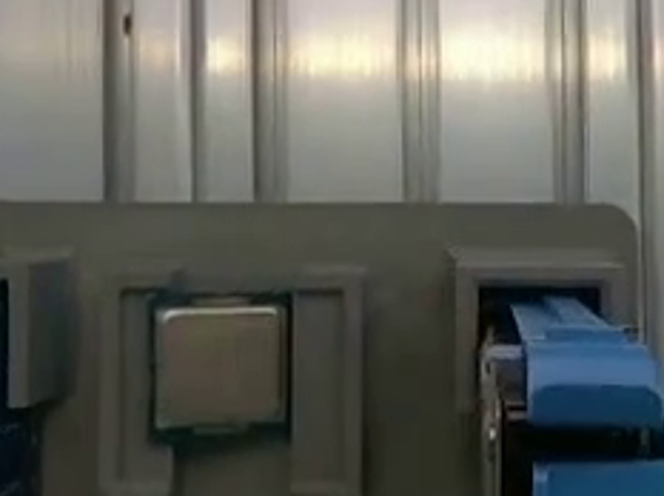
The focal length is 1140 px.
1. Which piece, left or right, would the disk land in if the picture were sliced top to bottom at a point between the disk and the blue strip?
right
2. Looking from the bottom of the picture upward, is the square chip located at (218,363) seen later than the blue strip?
yes
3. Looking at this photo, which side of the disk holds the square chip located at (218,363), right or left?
left
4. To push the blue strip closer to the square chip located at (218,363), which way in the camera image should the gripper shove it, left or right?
right
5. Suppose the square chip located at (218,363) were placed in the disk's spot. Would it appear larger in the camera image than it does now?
yes
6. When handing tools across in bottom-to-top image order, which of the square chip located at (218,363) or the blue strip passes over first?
the blue strip
